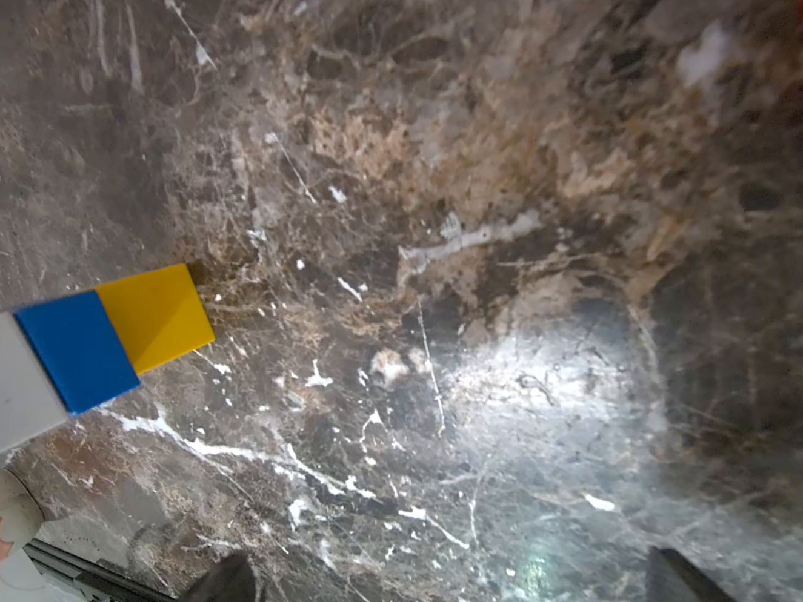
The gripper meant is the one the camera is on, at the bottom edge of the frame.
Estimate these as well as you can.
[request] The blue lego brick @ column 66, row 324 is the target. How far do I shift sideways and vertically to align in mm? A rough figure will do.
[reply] It needs 115mm left and 38mm up.
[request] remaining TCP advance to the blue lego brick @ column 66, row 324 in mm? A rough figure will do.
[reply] 47mm from the fingertips.
